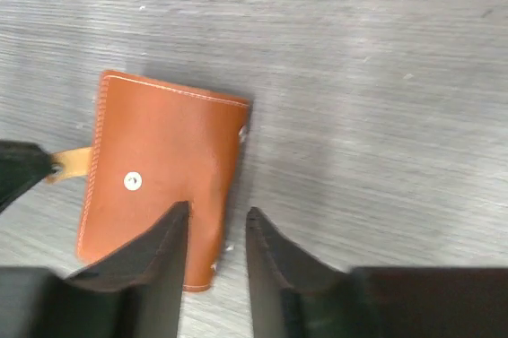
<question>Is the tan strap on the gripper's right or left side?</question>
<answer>left</answer>
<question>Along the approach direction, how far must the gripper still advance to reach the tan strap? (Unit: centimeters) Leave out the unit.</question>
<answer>5.8</answer>
